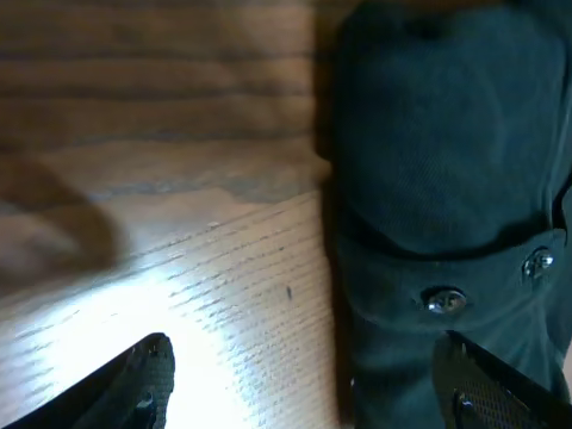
<question>From the wrist camera view, how far is the dark fabric seen at 466,114 from the fingertips (inches)?</question>
<answer>approximately 3.1 inches</answer>
